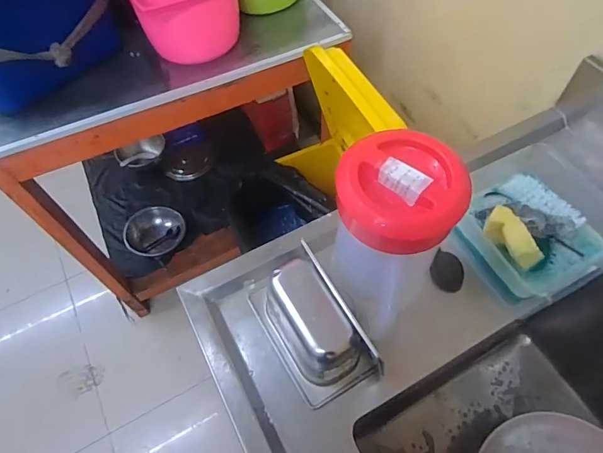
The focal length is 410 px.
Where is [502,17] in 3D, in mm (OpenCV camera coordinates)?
(387, -402, 798)

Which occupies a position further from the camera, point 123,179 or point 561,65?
point 123,179

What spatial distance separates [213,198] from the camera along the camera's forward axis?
156.2 cm

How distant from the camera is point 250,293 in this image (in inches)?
23.45

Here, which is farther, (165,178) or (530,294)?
(165,178)

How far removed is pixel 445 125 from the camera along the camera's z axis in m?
1.09

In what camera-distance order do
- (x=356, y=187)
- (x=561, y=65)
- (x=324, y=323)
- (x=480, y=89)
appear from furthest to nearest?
1. (x=480, y=89)
2. (x=561, y=65)
3. (x=324, y=323)
4. (x=356, y=187)

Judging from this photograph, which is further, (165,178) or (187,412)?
(165,178)

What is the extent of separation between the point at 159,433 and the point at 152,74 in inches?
44.28

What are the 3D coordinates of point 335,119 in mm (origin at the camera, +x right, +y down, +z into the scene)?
(89, -279, 1083)

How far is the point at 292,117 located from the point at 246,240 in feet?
2.19

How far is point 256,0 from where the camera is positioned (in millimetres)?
928

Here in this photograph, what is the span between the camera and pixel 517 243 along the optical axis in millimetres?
536

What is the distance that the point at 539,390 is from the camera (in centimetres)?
79.9

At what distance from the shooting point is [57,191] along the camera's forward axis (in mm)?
1549

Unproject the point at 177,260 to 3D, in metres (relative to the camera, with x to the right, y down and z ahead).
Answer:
(-0.435, 0.118, 1.454)

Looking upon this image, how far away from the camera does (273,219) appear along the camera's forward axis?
1219 millimetres

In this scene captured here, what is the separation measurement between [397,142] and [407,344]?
0.30 metres

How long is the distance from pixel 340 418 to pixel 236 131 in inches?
47.63

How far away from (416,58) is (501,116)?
0.991ft

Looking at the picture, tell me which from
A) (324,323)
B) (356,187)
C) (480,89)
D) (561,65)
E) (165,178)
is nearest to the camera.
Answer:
(356,187)

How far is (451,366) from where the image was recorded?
81.7 centimetres

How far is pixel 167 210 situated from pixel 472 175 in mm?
1043
